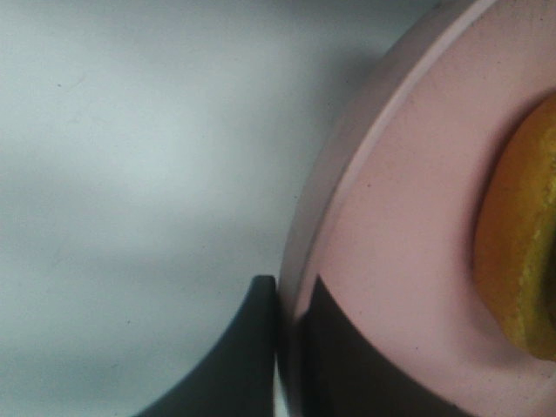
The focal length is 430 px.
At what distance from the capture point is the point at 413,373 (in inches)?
5.59

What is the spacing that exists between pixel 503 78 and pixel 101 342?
180mm

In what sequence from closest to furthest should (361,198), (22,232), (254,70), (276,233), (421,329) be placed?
(361,198) → (421,329) → (22,232) → (254,70) → (276,233)

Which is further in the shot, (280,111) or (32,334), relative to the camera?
(280,111)

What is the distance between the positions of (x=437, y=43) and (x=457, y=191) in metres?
0.063

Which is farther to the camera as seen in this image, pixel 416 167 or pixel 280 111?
pixel 280 111

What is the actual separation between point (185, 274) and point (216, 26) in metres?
0.110

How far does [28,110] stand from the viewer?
15.1 cm

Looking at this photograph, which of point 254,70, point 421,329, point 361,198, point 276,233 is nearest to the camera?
point 361,198

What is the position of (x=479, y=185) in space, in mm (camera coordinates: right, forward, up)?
(63, 136, 7)

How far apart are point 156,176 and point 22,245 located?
0.179 feet

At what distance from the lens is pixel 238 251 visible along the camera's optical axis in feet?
0.703

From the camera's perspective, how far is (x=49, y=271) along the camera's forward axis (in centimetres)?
17.0

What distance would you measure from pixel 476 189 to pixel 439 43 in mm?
69

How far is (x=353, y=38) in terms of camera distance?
0.707 feet

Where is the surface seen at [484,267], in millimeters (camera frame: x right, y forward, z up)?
(65, 139, -19)

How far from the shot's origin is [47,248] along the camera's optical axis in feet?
0.549

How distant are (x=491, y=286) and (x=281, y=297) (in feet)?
0.249

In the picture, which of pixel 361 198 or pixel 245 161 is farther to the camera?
pixel 245 161

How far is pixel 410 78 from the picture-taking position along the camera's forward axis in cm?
8.0

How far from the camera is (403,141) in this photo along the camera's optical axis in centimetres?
11.5

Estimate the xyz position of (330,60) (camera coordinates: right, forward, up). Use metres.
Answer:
(0.026, 0.212, 0.073)

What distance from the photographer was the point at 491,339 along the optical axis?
0.153 meters
